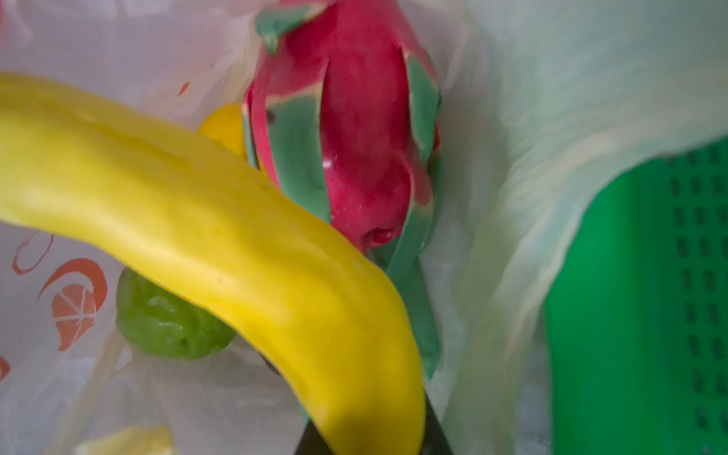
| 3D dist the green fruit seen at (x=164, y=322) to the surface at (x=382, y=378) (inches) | 6.4 |
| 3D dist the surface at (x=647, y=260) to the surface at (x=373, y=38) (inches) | 5.5 |
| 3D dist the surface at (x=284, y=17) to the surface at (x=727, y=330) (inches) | 7.6 |
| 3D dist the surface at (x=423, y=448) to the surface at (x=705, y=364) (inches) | 5.1 |
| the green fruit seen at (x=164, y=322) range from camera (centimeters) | 18.8 |
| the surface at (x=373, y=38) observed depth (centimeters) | 11.8 |
